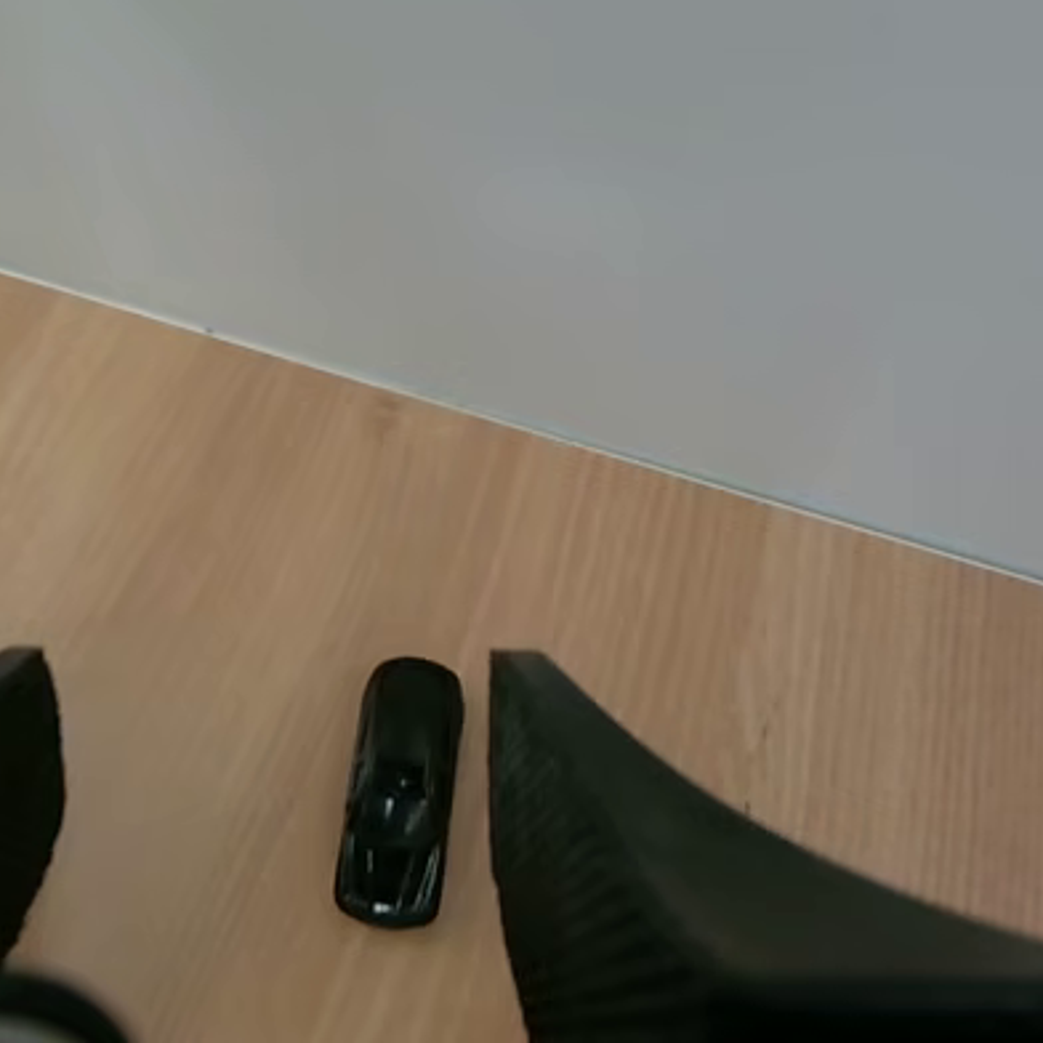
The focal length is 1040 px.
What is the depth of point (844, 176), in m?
0.22
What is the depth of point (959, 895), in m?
0.26
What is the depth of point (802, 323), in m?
0.26
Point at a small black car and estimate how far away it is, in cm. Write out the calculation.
Location: (392, 858)
Edges: (382, 923), (421, 660)
Size in the image = √((421 - 382)² + (923 - 660)²) = 266 px
Real size ≈ 6.6 cm
Depth = focal length × real size / size in the image = 1040 × 6.6 / 266 = 25.8 cm
